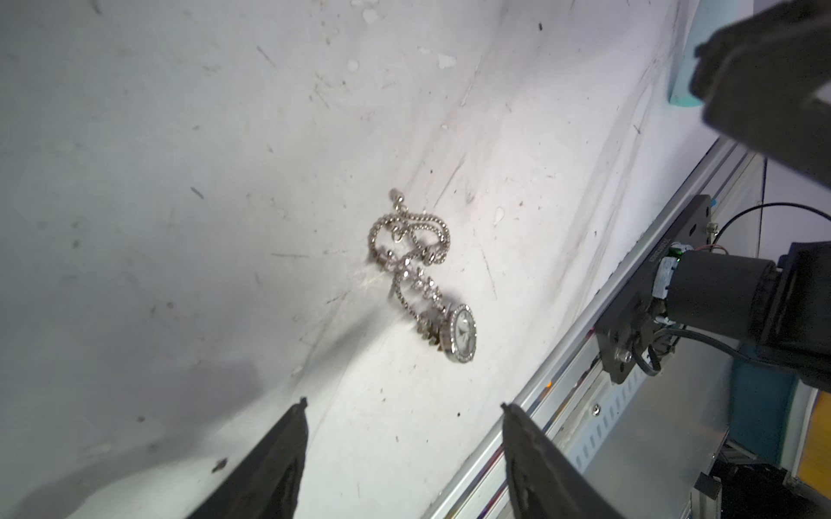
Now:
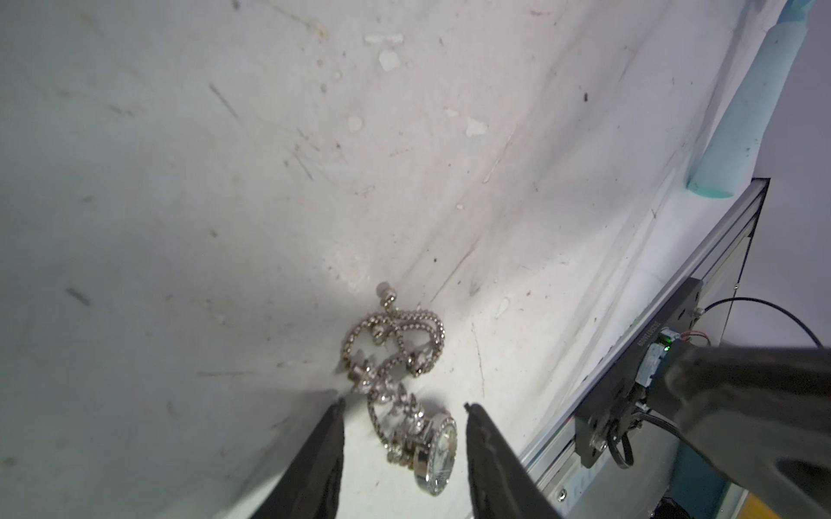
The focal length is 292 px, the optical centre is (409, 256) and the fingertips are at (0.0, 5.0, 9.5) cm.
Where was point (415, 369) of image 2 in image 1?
[428, 259]
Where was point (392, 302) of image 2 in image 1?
[401, 202]
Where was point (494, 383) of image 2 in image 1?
[504, 286]
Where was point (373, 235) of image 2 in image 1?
[379, 150]
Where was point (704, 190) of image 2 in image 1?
[687, 100]
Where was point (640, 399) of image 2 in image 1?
[661, 313]
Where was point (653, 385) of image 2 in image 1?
[671, 295]
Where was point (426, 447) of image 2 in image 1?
[448, 327]
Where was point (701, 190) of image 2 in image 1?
[684, 101]
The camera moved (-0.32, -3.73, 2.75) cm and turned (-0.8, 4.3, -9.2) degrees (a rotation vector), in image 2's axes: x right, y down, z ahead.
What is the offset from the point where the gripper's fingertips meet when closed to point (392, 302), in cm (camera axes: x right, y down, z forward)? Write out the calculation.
Same point in image 1: (401, 202)
Lens distortion: small
Corrected for the turn = (401, 202) rotated by (0.8, -4.3, 9.2) degrees = (388, 195)
Parallax in y = 195 − 302 = -107 px
Pixels from centre = 195 − 256 = -61 px
Depth = (focal length × move down − pixels from centre × move ahead) ÷ parallax = (292 × (-3.73) − (-61) × 2.75) ÷ (-107) = (-1089.16 − (-167.75)) ÷ (-107) = -921.41 ÷ (-107) = 8.6 cm
Right of the camera = (x − centre x) × depth ÷ focal length = (392 − 409) × 8.6 ÷ 292 = -0.5 cm
Down from the camera = (y − centre y) × depth ÷ focal length = (302 − 256) × 8.6 ÷ 292 = 1.4 cm
Offset = (right, down, depth) − fingertips = (-0.5, 1.4, 8.6) − (0.0, 5.0, 9.5) = (-0.5, -3.6, -0.9) cm
Is that point where the fingertips would close? no
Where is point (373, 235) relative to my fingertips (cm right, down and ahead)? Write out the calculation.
Same point in image 1: (379, 150)
Lens distortion: small, but non-square pixels can throw off triangulation
Estimated depth ≈ 8.8 cm
Right of the camera = (x − centre x) × depth ÷ focal length = (373 − 409) × 8.8 ÷ 292 = -1.1 cm
Down from the camera = (y − centre y) × depth ÷ focal length = (235 − 256) × 8.8 ÷ 292 = -0.6 cm
Offset = (right, down, depth) − fingertips = (-1.1, -0.6, 8.8) − (0.0, 5.0, 9.5) = (-1.1, -5.6, -0.7) cm
Is that point where the fingertips would close? no
